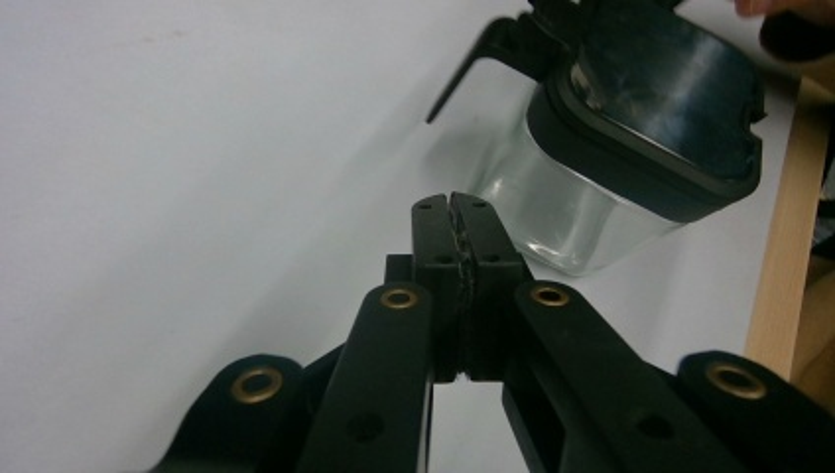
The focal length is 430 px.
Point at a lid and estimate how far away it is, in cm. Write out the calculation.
Position in the image: (644, 109)
Opposite edges: (571, 61), (758, 170)
Size in pixels = sqrt((758 - 571)^2 + (170 - 61)^2) = 216 px
Physical size: about 6.9 cm
Distance from the camera = focal length * physical size / size in pixels = 430 * 6.9 / 216 = 13.7 cm
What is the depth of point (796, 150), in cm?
28.6
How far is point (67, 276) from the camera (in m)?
0.153
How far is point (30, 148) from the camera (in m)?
0.168
